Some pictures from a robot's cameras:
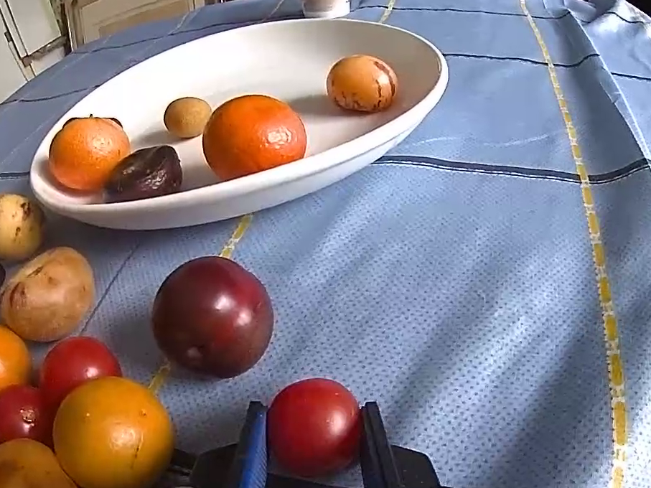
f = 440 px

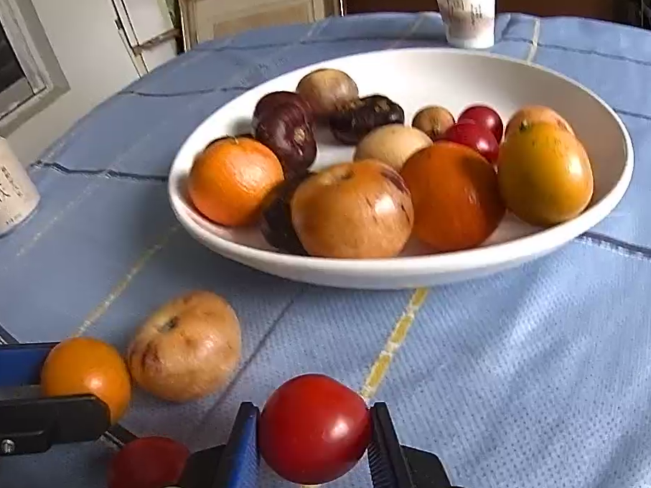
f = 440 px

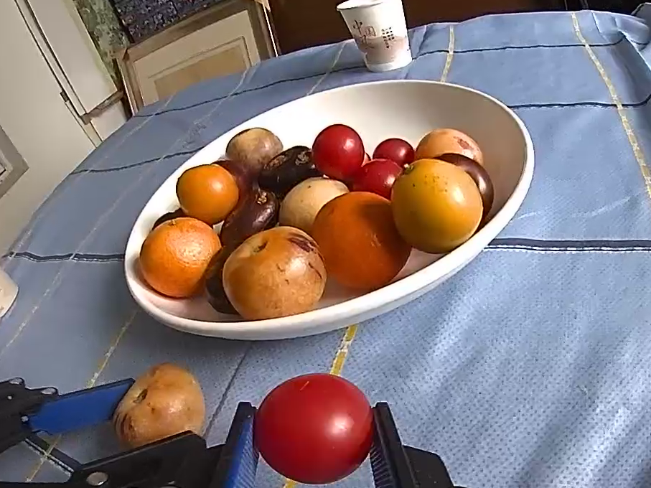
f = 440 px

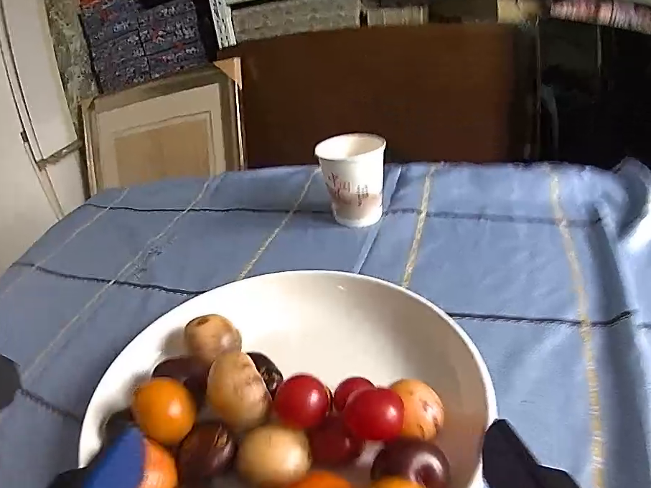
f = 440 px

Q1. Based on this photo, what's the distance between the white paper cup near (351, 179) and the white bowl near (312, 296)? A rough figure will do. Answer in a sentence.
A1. In the real scene, the white paper cup near (351, 179) and the white bowl near (312, 296) are separated by 0.15m, point to point.

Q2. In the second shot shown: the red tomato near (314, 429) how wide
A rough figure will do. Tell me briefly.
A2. Measured across, the red tomato near (314, 429) comes to 0.03m.

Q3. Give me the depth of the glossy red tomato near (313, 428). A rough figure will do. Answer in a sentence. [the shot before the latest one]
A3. As far as I can tell, the glossy red tomato near (313, 428) is 0.10m from the camera.

